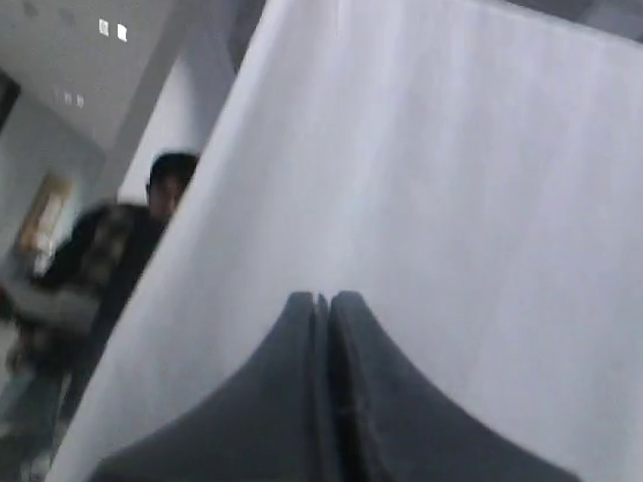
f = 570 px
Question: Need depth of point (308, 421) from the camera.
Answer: Its depth is about 71 millimeters.

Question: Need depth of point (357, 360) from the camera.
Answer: Its depth is about 88 millimeters.

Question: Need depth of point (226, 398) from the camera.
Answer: Its depth is about 77 millimeters.

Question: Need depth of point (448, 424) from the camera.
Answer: Its depth is about 69 millimeters.

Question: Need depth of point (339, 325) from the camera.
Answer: Its depth is about 102 millimeters.

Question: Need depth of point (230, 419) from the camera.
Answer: Its depth is about 71 millimeters.

